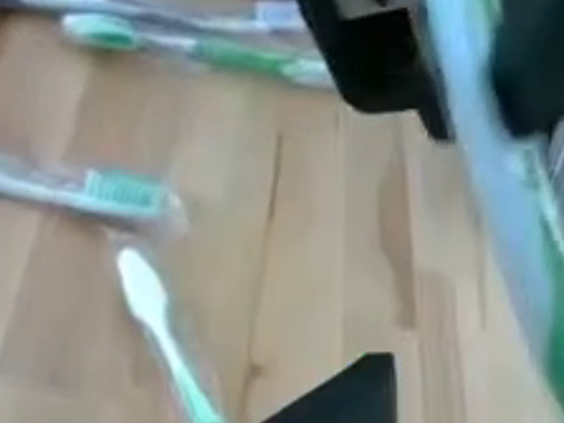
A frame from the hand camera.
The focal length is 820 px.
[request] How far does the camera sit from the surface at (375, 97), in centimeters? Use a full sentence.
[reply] From the lens, the surface at (375, 97) is about 22.5 centimeters away.
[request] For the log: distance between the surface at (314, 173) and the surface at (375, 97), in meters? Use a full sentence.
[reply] Between the surface at (314, 173) and the surface at (375, 97), the distance is 0.219 meters.
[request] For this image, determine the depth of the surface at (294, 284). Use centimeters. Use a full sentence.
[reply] The estimated depth of the surface at (294, 284) from the camera is 38.8 centimeters.
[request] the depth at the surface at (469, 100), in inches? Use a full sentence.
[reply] The surface at (469, 100) has a depth from the camera of 4.3 inches.
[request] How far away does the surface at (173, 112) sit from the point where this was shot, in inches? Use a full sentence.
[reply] Measured from the camera, the surface at (173, 112) is 16.4 inches away.
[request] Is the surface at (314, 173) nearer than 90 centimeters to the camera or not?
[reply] Yes.
